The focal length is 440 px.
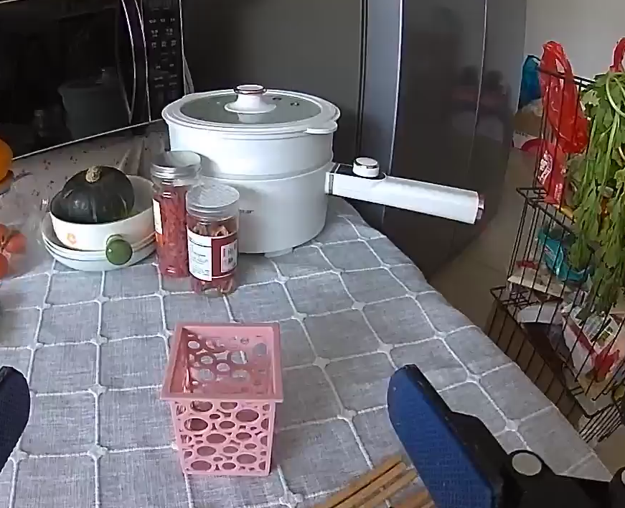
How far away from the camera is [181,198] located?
0.468 m

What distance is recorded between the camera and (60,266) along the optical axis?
0.508 metres

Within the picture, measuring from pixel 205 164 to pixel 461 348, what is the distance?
353 mm

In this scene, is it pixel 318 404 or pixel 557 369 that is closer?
pixel 318 404

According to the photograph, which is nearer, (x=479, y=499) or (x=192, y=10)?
(x=479, y=499)

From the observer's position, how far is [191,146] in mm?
491

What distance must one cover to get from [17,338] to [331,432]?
0.335 m

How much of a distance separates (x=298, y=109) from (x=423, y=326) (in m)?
0.313

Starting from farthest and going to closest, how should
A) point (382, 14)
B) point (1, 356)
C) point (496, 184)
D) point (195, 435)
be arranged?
point (496, 184) → point (382, 14) → point (1, 356) → point (195, 435)

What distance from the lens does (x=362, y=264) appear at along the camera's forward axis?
1.896 feet

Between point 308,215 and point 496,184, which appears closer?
point 308,215

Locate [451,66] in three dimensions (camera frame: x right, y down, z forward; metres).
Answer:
(0.284, -0.351, 0.773)

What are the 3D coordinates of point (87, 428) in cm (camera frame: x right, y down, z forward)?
(-18.5, 15.2, 32.0)

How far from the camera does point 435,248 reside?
3.383ft

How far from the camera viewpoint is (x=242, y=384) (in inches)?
13.36

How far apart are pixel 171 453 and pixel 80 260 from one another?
28.6cm

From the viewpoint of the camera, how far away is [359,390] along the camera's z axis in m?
0.398

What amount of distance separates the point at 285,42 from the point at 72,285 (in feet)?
1.849

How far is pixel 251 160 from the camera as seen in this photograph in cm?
49.0

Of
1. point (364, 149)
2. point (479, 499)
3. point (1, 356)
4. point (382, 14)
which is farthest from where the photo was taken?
point (364, 149)

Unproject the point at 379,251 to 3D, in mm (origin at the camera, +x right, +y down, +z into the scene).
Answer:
(93, -3, 607)

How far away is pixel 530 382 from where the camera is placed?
0.413 metres

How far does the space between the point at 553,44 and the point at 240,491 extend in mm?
634
